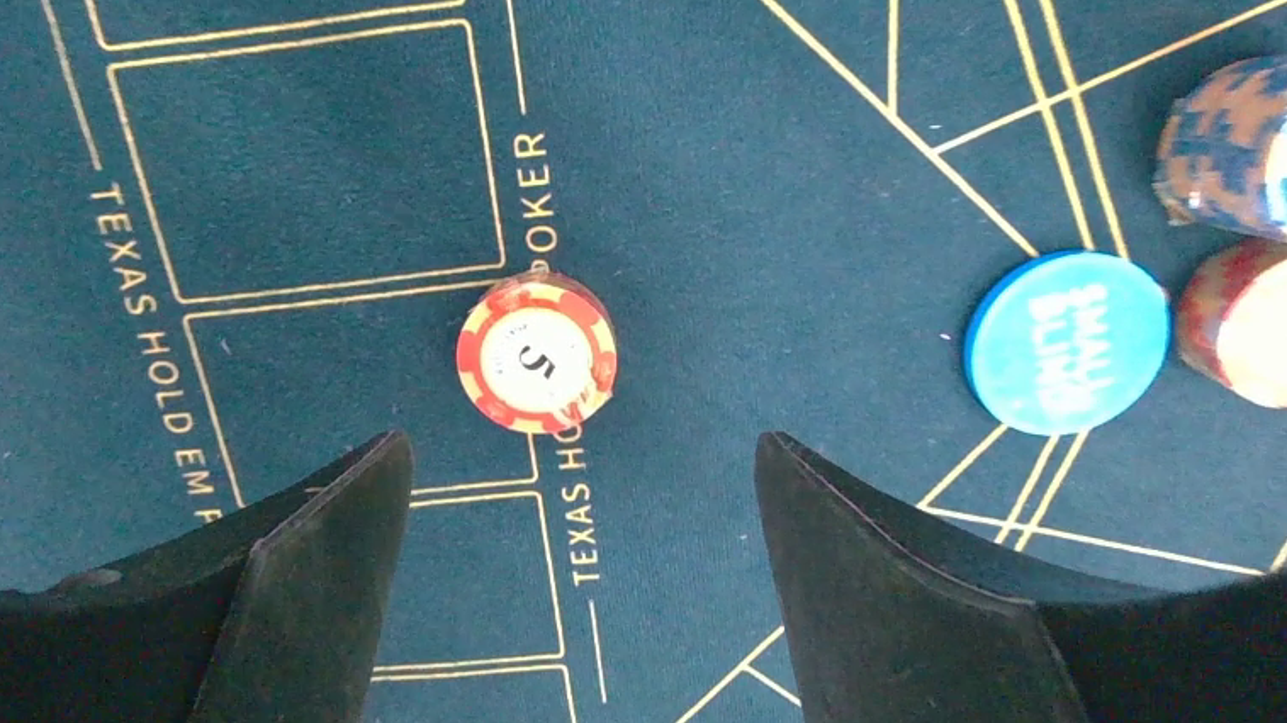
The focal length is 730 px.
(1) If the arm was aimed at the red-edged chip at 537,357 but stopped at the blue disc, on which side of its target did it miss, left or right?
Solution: right
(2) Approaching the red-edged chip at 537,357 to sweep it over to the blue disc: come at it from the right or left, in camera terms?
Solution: left
